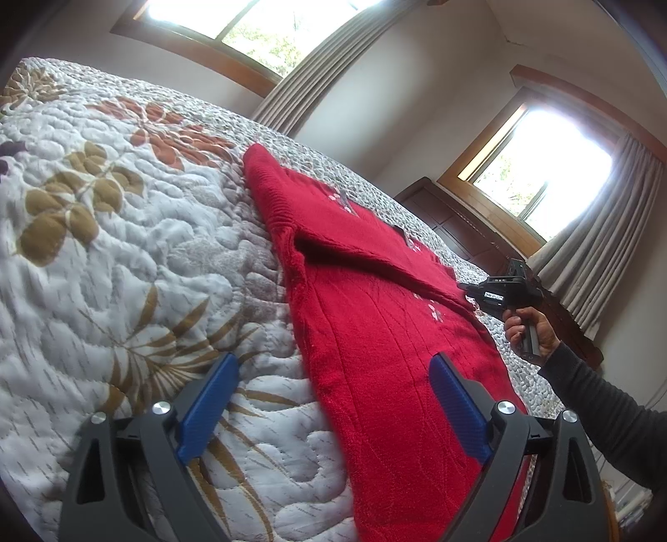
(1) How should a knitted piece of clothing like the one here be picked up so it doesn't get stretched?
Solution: Gently, by several layers at once
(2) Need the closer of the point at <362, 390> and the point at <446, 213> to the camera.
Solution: point at <362, 390>
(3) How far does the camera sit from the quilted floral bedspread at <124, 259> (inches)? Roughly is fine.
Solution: 3
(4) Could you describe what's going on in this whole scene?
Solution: A red knit garment is laid out on a bed with a pale quilted cover patterned with flowers and leaves. On the right, a person's hand in a dark sleeve holds a dark handheld device at the garment's far edge. Bright windows with grey curtains are in the background.
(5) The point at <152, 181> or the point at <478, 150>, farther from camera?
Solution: point at <478, 150>
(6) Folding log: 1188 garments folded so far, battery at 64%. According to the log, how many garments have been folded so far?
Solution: 1188 garments
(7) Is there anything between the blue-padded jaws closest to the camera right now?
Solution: No, those jaws are open and don't appear to be gripping anything.
